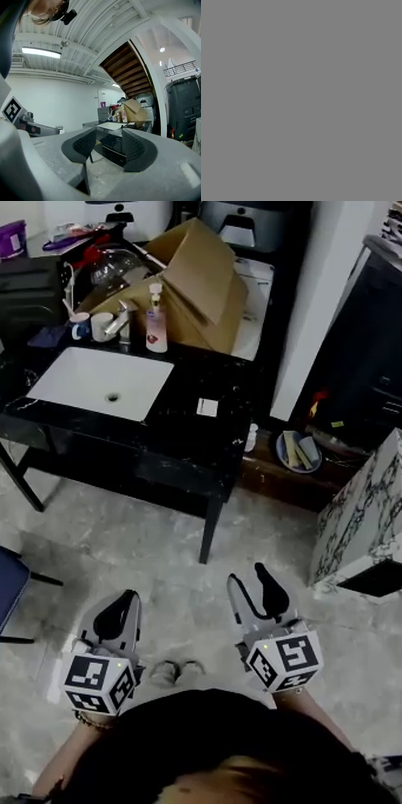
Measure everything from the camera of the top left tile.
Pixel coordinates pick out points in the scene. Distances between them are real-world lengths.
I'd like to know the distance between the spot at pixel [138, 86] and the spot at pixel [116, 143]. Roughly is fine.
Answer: 8 feet
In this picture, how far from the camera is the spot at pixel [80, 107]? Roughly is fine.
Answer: 9 feet
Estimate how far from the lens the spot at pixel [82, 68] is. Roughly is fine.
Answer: 8 feet
